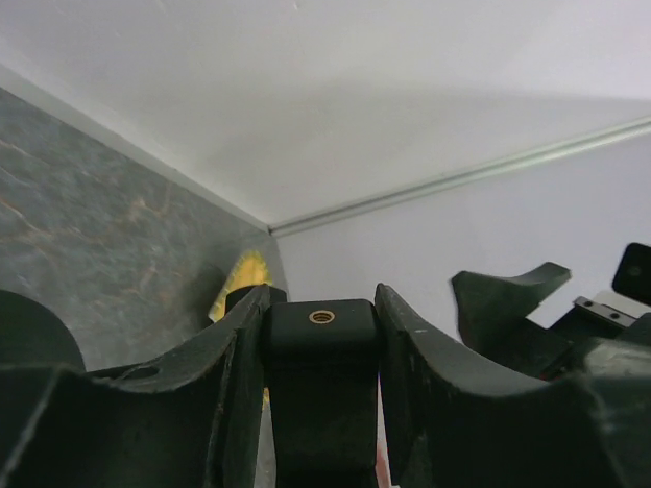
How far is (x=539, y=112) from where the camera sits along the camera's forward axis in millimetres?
652

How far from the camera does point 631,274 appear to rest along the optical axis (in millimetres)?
294

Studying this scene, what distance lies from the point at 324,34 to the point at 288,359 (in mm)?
319

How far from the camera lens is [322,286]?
0.88m

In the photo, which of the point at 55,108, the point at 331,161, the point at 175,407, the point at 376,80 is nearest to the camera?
the point at 175,407

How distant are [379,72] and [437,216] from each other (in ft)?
1.60

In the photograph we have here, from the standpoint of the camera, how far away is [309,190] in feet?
2.44

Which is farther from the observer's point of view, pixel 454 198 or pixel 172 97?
pixel 454 198

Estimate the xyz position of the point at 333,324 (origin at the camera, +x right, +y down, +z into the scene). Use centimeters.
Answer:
(0.2, 2.4, 12.2)

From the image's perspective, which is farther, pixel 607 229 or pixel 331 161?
pixel 607 229

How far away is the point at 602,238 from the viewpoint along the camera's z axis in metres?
0.81

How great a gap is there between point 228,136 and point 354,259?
0.47 metres

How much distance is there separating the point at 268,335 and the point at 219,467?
4.8 cm

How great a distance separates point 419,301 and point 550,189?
0.36 meters

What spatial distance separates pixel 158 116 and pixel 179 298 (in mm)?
183

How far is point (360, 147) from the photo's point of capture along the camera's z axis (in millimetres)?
612

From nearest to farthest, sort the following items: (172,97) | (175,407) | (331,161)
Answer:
(175,407) < (172,97) < (331,161)

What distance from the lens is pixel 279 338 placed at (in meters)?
0.12

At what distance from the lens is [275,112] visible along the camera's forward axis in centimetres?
45.3

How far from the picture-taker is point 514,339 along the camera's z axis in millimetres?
299

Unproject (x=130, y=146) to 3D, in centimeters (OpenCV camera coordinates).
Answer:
(-19.2, -9.6, 40.2)

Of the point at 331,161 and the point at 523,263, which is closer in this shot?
the point at 331,161

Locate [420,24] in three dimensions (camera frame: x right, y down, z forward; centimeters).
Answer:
(8.7, -20.1, 37.0)
